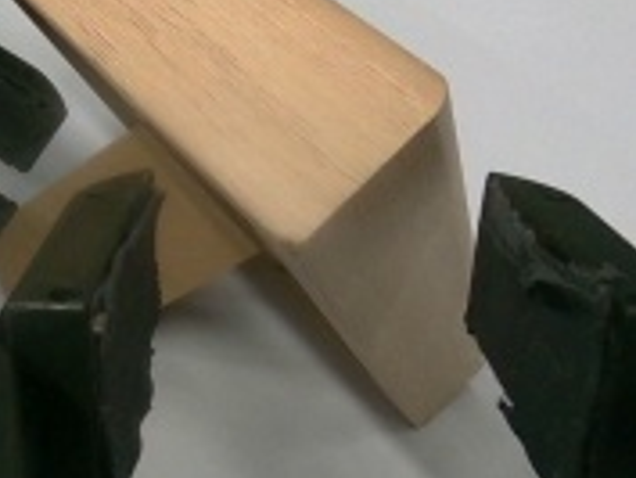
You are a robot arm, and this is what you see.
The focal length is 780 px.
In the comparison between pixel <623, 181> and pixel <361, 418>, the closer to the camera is pixel <361, 418>.
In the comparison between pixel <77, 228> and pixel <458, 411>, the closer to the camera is pixel <77, 228>.
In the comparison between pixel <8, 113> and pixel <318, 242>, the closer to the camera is pixel <318, 242>.
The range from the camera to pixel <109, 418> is 72mm.
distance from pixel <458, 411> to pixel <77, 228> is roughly 138mm
